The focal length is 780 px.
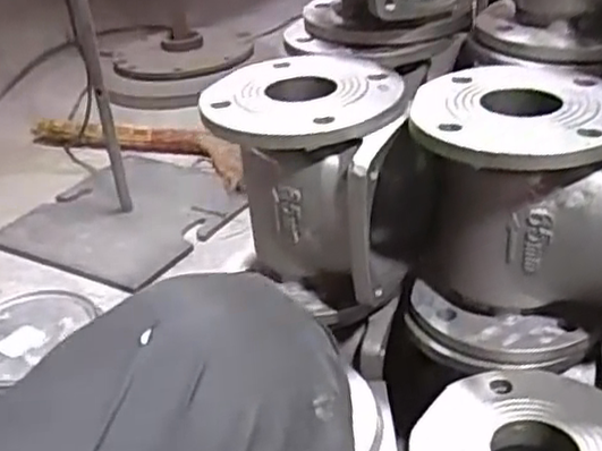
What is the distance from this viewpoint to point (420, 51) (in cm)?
75.7

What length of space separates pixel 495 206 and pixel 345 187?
12.1 centimetres

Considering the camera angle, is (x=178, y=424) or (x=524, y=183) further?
(x=524, y=183)

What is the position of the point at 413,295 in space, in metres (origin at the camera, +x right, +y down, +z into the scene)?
(0.103, 0.064, 0.715)

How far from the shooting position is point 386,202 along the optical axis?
2.368ft

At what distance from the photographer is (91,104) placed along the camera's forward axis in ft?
4.820

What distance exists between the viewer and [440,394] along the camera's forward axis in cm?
63.2

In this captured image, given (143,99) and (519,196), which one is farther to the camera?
(143,99)

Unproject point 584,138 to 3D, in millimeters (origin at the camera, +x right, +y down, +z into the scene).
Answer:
(205, -63, 559)

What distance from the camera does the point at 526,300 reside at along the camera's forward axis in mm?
644

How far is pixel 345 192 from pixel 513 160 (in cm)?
14.0

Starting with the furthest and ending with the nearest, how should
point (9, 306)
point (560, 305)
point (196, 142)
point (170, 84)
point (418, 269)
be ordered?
point (170, 84) → point (196, 142) → point (9, 306) → point (418, 269) → point (560, 305)

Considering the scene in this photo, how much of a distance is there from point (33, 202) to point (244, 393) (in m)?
1.195

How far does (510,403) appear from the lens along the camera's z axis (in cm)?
61.2

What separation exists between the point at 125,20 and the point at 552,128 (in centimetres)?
167.8

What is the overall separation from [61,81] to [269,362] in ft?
5.181

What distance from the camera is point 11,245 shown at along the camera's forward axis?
128.2 centimetres

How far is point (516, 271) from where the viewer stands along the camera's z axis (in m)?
0.622

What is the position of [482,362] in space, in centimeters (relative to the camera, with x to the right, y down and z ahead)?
(15.1, 11.4, 64.5)

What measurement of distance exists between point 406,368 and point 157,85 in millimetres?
1140

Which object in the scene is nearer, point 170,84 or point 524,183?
point 524,183

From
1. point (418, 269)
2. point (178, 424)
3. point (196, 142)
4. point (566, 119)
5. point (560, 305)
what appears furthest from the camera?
point (196, 142)

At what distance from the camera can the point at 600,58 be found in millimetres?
678
